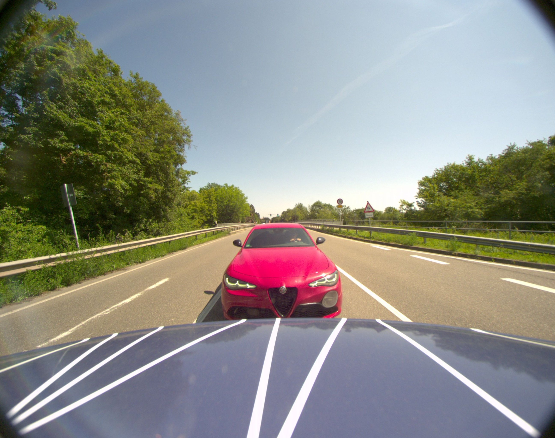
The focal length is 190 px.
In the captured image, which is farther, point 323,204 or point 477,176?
point 323,204

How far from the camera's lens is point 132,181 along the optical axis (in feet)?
36.2

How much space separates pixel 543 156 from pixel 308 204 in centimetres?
6129

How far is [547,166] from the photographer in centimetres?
1540

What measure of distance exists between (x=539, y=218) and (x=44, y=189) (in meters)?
33.1

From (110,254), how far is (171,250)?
3.04 metres

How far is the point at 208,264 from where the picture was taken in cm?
764

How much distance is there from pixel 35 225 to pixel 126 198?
13.8 ft

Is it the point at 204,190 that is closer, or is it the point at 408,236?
the point at 408,236

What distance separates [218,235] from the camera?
18.7 m

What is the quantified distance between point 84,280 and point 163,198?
11191 mm

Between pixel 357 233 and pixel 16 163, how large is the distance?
1819 centimetres

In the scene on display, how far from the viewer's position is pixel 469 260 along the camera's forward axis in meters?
6.80

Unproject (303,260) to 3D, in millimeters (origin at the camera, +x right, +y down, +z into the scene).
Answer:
(427, 668, 3322)

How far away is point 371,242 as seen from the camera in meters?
11.9

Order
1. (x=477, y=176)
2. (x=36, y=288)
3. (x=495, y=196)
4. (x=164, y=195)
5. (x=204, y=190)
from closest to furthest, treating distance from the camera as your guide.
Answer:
(x=36, y=288), (x=164, y=195), (x=495, y=196), (x=477, y=176), (x=204, y=190)

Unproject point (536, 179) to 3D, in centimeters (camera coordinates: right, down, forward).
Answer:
(2643, -430, 2001)

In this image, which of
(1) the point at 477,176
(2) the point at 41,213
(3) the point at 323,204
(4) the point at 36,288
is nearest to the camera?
(4) the point at 36,288

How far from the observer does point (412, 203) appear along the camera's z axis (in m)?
30.2

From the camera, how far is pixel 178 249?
10371 millimetres

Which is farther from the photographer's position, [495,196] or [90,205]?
[495,196]

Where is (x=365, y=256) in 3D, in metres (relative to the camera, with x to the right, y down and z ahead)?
(3.67, 1.48, 8.20)

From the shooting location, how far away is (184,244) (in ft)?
37.0
